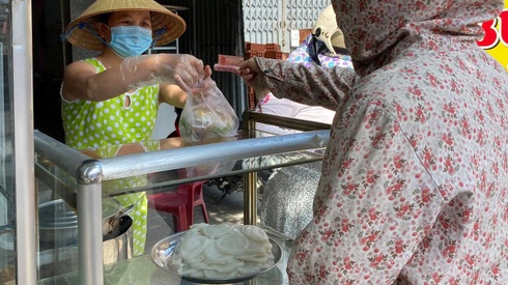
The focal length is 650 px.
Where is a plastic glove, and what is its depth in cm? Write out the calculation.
Position in the image: (164, 70)
Edges: (121, 69), (209, 70)
Size in the image = sqrt((209 - 121)**2 + (70 - 69)**2) = 88 px
Physical size ~ 25.8 cm
Depth = focal length * physical size / size in the image = 650 * 25.8 / 88 = 190.6 cm
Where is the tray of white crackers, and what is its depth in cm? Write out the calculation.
Position in the image: (218, 253)
Edges: (151, 255), (281, 251)
Size in the image = sqrt((281 - 151)**2 + (255 - 251)**2) = 130 px
Physical size ~ 37.0 cm
Depth = focal length * physical size / size in the image = 650 * 37.0 / 130 = 185.0 cm
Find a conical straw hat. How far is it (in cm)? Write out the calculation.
Position in the image: (122, 2)
Edges: (68, 23), (181, 18)
Size in the image = sqrt((181 - 68)**2 + (23 - 18)**2) = 113 px
Physical size ~ 45.3 cm
Depth = focal length * physical size / size in the image = 650 * 45.3 / 113 = 260.6 cm
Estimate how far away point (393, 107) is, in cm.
135.6
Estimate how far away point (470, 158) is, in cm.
139.2
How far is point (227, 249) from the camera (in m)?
1.868
